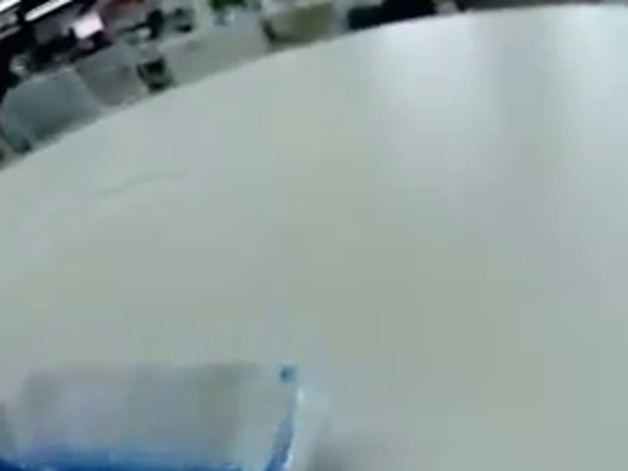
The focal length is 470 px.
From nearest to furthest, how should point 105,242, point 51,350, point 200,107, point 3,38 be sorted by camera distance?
point 51,350 → point 105,242 → point 200,107 → point 3,38

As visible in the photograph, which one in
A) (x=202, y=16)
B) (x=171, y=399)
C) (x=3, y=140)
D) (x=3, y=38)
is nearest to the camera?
(x=171, y=399)

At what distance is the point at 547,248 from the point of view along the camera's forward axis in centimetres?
23.5

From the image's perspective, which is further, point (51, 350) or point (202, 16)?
point (202, 16)

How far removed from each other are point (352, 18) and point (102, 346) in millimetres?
2668

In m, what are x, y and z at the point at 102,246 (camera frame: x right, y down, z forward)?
(-0.175, 0.005, 0.364)

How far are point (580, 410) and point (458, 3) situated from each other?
9.122 feet

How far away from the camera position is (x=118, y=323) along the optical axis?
0.863 ft

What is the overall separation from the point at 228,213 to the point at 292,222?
6.3cm

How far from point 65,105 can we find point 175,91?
149.4 centimetres

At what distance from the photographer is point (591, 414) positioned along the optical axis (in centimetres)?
14.6

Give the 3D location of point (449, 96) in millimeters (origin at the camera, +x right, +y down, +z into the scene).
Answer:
(150, -157, 487)

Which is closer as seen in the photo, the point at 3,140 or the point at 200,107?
the point at 200,107

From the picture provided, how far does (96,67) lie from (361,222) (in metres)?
2.992

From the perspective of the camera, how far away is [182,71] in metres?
2.927

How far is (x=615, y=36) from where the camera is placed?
0.727m

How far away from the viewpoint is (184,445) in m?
0.125

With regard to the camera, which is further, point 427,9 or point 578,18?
point 427,9

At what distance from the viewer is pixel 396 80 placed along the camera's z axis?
23.03 inches

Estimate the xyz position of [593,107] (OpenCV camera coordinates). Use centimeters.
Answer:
(28.3, -14.2, 40.4)

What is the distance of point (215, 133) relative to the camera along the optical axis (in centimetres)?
55.7

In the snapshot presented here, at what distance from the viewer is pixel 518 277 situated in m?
0.221

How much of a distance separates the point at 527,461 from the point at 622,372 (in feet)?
0.200
